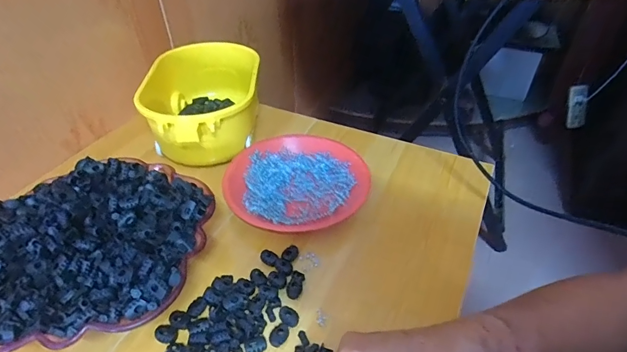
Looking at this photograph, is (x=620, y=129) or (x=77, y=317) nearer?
(x=77, y=317)

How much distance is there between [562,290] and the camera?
0.320 meters

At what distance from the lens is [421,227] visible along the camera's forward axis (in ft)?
1.656

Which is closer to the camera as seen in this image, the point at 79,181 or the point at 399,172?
the point at 79,181

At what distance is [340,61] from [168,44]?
76.9 cm

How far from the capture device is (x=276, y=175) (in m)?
0.562

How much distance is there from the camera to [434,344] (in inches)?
10.60

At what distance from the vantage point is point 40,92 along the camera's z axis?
1.842ft

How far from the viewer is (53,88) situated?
1.894 ft

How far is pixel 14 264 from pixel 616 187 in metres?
1.328

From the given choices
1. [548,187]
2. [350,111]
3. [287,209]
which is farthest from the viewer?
[350,111]

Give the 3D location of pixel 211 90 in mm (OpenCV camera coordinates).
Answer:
(-190, -159, 743)

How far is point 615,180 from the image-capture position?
1.086m

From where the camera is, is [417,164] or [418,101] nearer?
[417,164]

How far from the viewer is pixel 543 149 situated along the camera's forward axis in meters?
1.512

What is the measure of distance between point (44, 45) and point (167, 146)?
0.709 feet

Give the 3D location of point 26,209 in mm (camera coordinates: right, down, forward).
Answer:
(-306, 36, 424)

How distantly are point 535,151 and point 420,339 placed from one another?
1452 millimetres

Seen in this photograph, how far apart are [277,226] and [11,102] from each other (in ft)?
1.295

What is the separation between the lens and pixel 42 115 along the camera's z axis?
0.569 metres

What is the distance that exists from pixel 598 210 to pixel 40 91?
133.5 centimetres

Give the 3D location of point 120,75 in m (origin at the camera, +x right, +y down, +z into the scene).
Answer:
(-0.327, -0.170, 0.673)

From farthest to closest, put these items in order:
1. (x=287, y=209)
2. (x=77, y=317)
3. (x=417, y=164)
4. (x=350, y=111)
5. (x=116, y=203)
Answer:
1. (x=350, y=111)
2. (x=417, y=164)
3. (x=287, y=209)
4. (x=116, y=203)
5. (x=77, y=317)
